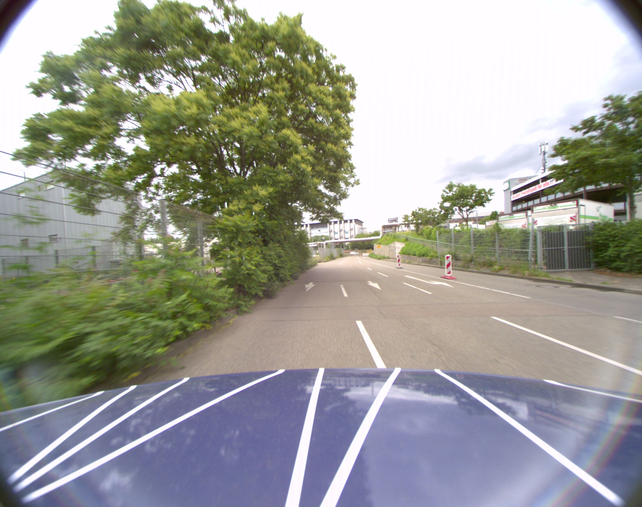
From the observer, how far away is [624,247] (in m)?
9.62

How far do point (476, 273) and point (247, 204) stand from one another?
14.5 m

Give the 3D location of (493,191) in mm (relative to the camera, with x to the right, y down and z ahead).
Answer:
(18071, -6776, 23843)

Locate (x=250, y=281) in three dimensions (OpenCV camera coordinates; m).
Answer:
(-1.95, 0.70, 6.15)

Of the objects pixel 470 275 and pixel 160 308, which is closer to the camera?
pixel 160 308

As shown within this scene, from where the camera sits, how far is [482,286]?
9.44 meters

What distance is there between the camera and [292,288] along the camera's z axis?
11148mm

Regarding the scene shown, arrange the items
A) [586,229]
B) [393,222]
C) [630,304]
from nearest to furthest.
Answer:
[630,304] < [586,229] < [393,222]

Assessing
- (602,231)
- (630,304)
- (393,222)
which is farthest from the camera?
(393,222)

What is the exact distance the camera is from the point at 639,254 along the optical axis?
29.3 ft

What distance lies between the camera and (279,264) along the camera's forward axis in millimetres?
8947

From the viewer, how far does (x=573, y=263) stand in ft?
35.6

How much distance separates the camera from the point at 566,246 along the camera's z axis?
10.8 metres

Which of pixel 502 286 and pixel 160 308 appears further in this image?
pixel 502 286

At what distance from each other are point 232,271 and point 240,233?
103 centimetres

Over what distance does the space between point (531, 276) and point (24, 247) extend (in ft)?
52.1

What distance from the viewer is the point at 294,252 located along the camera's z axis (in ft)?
45.3

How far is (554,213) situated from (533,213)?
1253 millimetres

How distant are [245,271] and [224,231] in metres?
1.45

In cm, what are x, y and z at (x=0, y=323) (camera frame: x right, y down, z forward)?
(-275, 58, 193)

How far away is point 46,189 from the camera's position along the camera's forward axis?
2.61 m

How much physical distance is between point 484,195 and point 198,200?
27521mm

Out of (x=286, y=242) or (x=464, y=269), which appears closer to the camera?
(x=286, y=242)
